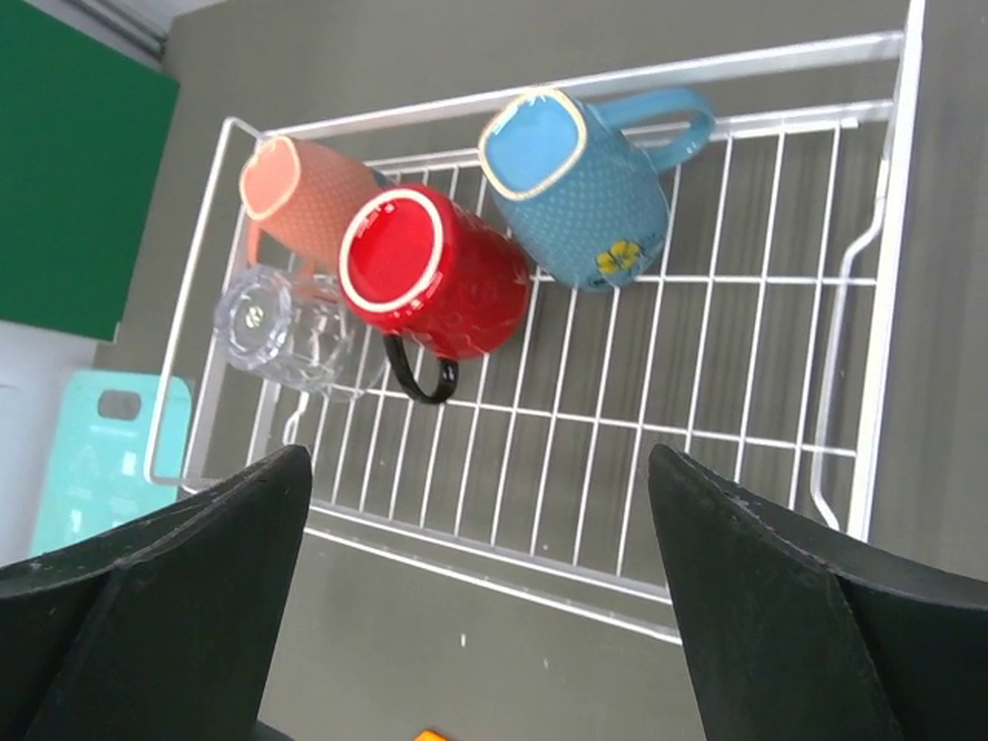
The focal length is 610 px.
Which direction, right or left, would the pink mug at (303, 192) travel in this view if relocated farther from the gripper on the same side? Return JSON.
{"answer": "left"}
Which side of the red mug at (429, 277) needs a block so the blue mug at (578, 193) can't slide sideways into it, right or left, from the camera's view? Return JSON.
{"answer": "right"}
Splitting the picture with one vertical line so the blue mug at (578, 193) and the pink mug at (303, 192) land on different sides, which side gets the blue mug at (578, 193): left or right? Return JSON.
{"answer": "right"}
